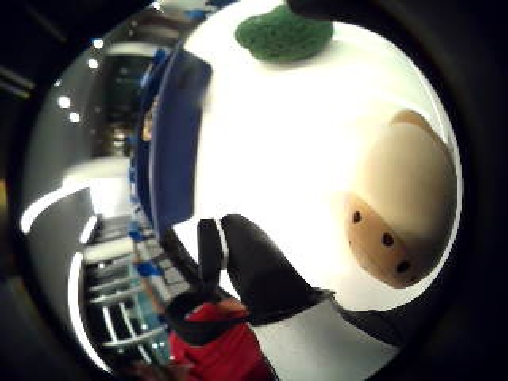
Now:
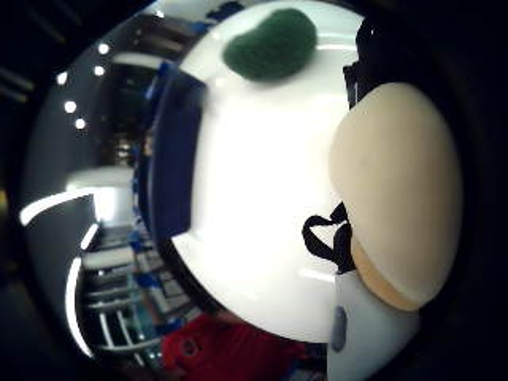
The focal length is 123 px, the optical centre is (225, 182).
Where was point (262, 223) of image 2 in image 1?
[271, 210]
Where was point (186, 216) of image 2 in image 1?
[188, 204]
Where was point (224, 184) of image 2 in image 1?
[230, 171]
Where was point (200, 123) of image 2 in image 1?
[203, 106]
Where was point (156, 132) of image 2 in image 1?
[156, 117]
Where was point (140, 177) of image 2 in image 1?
[138, 165]
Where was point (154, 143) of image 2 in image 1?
[154, 129]
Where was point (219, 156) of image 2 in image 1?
[225, 141]
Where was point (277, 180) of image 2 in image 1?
[288, 166]
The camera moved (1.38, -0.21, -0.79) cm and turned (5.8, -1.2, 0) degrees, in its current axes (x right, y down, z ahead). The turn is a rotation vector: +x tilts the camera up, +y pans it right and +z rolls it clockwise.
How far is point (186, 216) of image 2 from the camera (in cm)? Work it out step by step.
Same point in image 1: (188, 204)
Lens distortion: small
With the camera's turn undone = (188, 204) rotated by (-5.8, 1.2, 0) degrees = (190, 217)
Parallax in x = 190 − 186 = 4 px, too small to triangulate
Estimated depth ≈ 26.9 cm
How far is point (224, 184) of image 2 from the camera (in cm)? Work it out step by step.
Same point in image 1: (230, 171)
Lens distortion: small
With the camera's turn undone = (230, 171) rotated by (-5.8, 1.2, 0) degrees = (233, 183)
Parallax in x = 233 − 224 = 9 px, too small to triangulate
Estimated depth ≈ 20.1 cm
